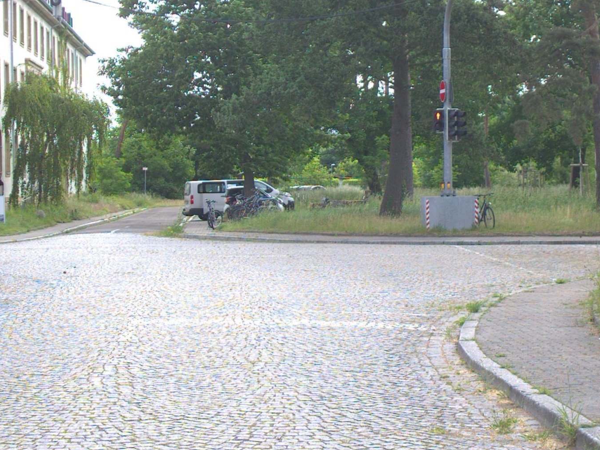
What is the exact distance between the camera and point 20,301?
20.0 m

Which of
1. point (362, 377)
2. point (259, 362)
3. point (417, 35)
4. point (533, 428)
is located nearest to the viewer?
point (533, 428)

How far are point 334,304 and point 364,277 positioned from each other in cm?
538

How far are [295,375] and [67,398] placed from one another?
86.0 inches

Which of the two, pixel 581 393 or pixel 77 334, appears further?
pixel 77 334

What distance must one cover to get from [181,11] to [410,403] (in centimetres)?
5463

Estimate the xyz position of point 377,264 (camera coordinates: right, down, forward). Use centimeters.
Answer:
(147, 73, 2858)

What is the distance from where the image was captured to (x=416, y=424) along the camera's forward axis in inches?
390

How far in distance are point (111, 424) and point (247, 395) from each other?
1.75 metres

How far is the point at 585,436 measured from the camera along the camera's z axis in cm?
888

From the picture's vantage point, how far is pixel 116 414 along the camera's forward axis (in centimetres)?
1008

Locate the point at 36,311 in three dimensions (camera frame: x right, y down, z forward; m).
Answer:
(-3.23, 1.05, 18.59)

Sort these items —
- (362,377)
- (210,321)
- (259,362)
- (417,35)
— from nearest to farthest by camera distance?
(362,377)
(259,362)
(210,321)
(417,35)

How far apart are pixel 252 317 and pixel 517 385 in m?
6.49

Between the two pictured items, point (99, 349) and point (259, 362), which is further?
point (99, 349)

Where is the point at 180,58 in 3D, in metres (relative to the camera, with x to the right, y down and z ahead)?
(-4.94, -6.87, 62.76)

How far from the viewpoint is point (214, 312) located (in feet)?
58.5

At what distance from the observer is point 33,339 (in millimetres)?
15019

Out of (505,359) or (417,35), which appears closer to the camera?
(505,359)

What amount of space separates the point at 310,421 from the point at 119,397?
5.26ft

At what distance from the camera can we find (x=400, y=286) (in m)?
22.5

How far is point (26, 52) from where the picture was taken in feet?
251

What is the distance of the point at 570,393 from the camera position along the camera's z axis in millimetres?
10574
